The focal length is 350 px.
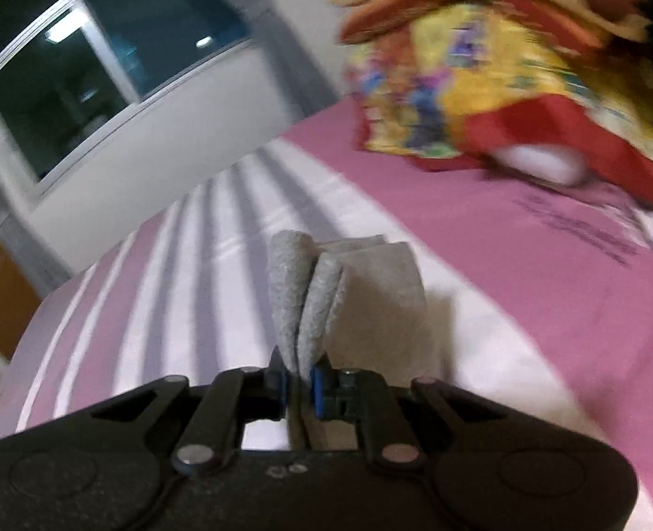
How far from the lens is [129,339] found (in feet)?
1.753

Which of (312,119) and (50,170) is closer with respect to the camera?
(312,119)

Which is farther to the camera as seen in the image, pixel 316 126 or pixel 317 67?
pixel 317 67

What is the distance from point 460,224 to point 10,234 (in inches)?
84.42

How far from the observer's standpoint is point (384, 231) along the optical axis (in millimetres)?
451

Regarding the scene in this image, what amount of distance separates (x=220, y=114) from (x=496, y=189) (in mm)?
1621

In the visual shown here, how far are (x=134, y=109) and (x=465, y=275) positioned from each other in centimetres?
185.1

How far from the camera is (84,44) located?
49.54 inches

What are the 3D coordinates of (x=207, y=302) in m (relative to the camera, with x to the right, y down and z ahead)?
(-0.181, 0.056, 0.508)

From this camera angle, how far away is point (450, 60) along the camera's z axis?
39.1 centimetres

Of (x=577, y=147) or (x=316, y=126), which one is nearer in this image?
(x=577, y=147)

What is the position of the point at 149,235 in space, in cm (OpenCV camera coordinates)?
(-54.7, -9.5, 97.9)

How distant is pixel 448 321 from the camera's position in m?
0.303

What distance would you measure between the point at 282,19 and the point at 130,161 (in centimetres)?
110.3

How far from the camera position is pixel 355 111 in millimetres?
1001

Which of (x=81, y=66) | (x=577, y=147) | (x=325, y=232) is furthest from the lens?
(x=81, y=66)

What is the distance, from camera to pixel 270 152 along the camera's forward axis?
40.94 inches

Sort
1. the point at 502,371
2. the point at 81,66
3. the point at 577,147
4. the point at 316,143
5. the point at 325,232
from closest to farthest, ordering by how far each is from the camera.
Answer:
the point at 502,371 < the point at 577,147 < the point at 325,232 < the point at 316,143 < the point at 81,66

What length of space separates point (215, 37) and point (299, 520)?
2.024m

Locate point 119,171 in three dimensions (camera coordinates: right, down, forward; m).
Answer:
(-1.103, -0.515, 1.583)

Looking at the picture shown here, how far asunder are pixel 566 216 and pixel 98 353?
781 mm

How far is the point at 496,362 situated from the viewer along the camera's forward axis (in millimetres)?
249

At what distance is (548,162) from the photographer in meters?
0.330
